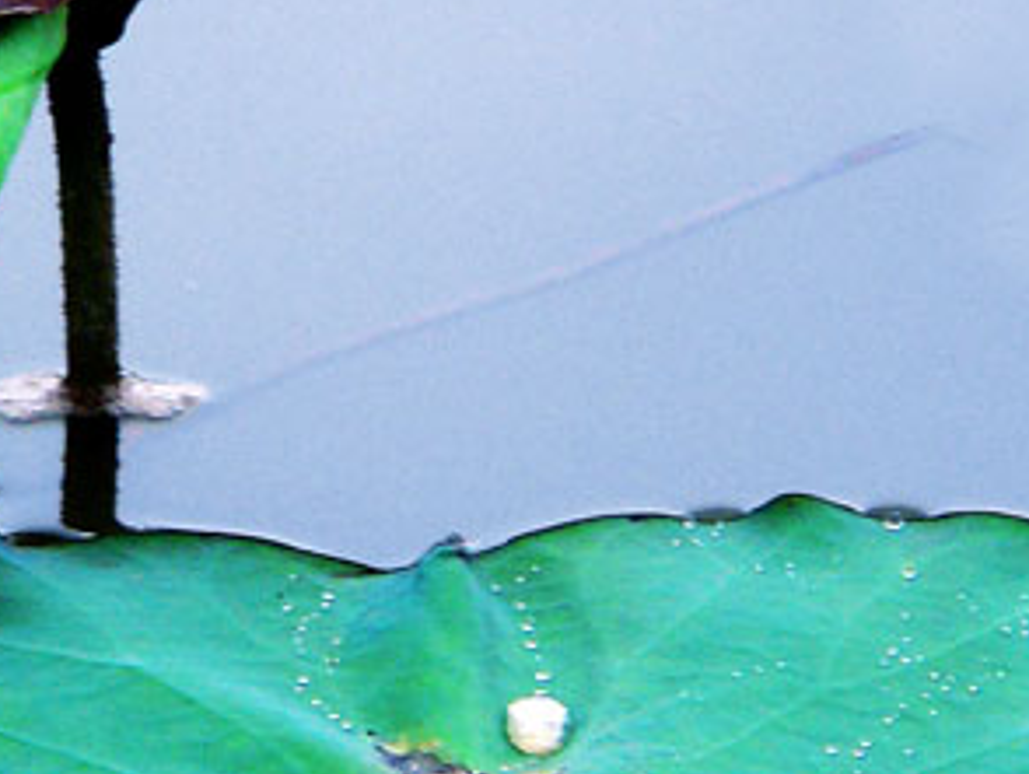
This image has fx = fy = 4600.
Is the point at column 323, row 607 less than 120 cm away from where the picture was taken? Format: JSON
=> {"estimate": true}
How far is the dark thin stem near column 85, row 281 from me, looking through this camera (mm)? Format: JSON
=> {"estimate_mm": 1017}
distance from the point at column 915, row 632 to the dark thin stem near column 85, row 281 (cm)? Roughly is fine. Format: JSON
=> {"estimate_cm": 21}
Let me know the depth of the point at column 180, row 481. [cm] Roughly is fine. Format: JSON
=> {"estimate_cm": 100}
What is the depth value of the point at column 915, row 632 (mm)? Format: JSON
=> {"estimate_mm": 908}
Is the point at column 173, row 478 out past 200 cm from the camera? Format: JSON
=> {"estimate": false}
